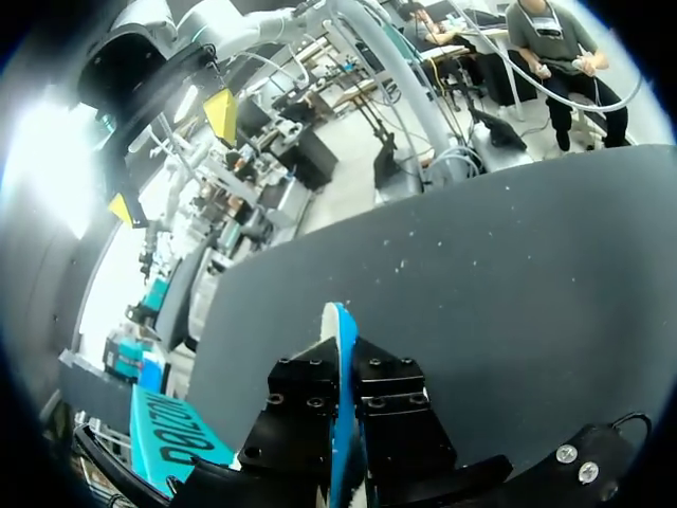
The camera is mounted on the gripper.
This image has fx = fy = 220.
The surface at (326, 143) lies at roughly 2993 mm from the camera.
The distance between the lens and the surface at (480, 194) is 205 mm.
The surface at (259, 240) is at a depth of 2255 mm.
From the viewpoint of this photo, the surface at (419, 87) is 644 mm away.
Measured from the camera, the surface at (478, 337) is 145 mm away.
Of the surface at (455, 347) and the surface at (252, 269), the lower depth value goes to the surface at (455, 347).
As the crow flies, the surface at (252, 269) to the surface at (455, 347) is 428 mm.
Straight-line distance, the surface at (419, 87) to the surface at (326, 143): 2636 mm.
